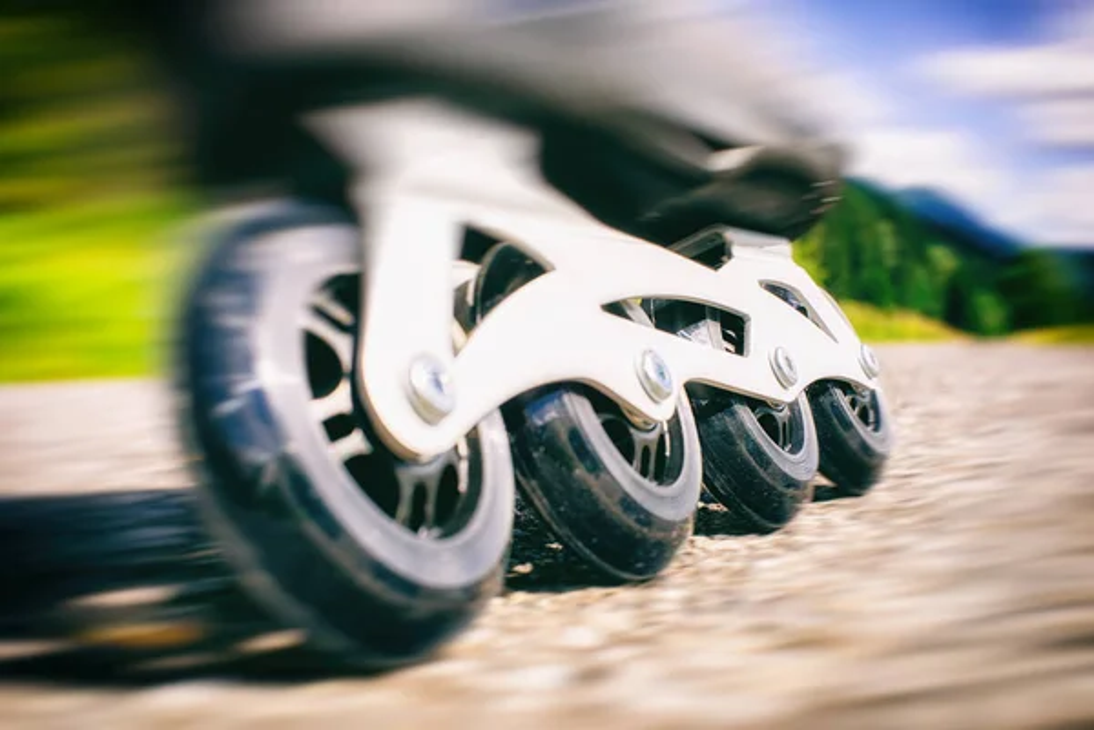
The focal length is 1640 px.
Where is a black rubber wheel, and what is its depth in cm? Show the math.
Location: (327, 453)
Opposite edges: (221, 241), (425, 654)
Apparent size = √((425 − 221)² + (654 − 241)²) = 461 px
Actual size ≈ 8.6 cm
Distance = focal length × actual size / apparent size = 1640 × 8.6 / 461 = 30.6 cm
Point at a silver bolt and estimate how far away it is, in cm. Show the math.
Location: (431, 389)
Opposite edges: (423, 354), (438, 422)
Apparent size = √((438 − 423)² + (422 − 354)²) = 70 px
Actual size ≈ 1.4 cm
Distance = focal length × actual size / apparent size = 1640 × 1.4 / 70 = 32.8 cm
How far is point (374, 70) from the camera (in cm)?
30.3
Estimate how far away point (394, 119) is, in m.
0.317
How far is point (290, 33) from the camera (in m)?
0.289
